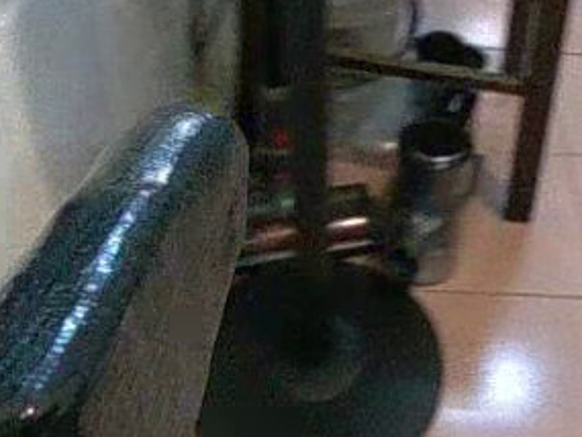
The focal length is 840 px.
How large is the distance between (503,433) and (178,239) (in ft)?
2.924

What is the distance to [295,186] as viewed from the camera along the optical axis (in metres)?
0.788

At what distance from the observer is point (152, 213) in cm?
7.7

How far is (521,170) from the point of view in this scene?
3.399 feet

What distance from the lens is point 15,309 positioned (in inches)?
2.65

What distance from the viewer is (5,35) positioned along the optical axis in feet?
1.896

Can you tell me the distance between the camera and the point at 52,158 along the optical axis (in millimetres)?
676

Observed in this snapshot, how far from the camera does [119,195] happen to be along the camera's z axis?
0.257 ft

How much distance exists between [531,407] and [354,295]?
237 millimetres

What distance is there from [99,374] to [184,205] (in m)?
0.021

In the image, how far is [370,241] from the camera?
101.2cm

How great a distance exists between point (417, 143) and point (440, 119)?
4.0 cm

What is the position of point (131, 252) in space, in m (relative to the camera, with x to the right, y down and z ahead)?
(-0.013, 0.003, 0.072)

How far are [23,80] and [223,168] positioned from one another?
556mm

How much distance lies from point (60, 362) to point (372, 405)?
34.49 inches

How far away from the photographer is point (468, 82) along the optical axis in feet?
3.152

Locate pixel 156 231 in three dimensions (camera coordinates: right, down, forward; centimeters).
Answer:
(-1.1, 0.1, 7.5)

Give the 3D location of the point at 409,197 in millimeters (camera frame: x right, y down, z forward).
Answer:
(136, -24, 953)
